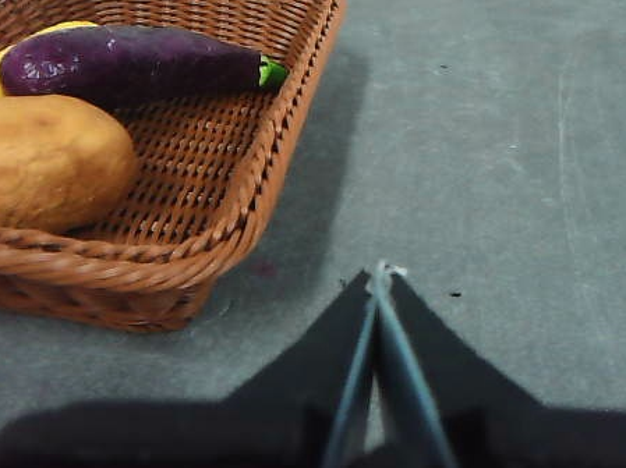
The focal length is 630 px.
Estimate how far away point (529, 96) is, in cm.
46.1
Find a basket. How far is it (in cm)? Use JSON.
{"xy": [303, 94], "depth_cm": 29.1}
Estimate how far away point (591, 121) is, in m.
0.441
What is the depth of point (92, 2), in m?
0.402
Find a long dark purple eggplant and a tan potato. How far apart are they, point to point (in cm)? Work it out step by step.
Long dark purple eggplant: at (128, 63), depth ≈ 29.1 cm
Tan potato: at (17, 162), depth ≈ 22.4 cm
Offset across the image ≈ 4.7 cm
Depth offset = 29.1 − 22.4 = 6.7 cm
Total distance = √(offset across the image² + depth offset²) = √(4.7² + 6.7²) = 8.2 cm
